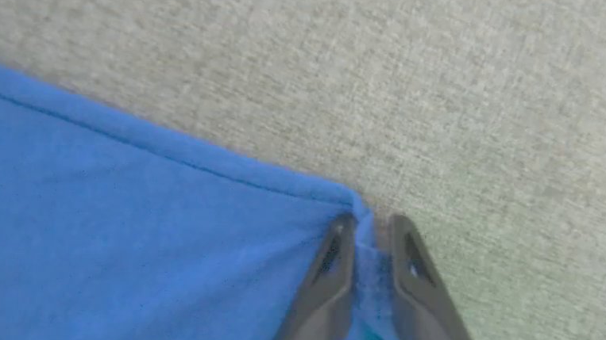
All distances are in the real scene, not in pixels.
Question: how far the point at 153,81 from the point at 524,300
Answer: 11.9 centimetres.

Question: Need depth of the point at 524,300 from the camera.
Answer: 10.3 centimetres.

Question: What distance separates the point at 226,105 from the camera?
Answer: 11.1 centimetres.

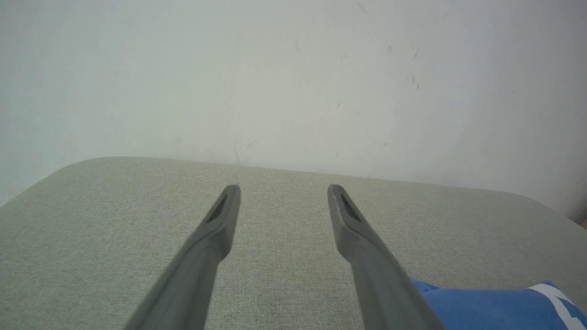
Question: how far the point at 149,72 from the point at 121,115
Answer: 13.0 centimetres.

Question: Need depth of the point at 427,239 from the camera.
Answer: 30.4 centimetres.

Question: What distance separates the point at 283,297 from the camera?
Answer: 20.3 centimetres.

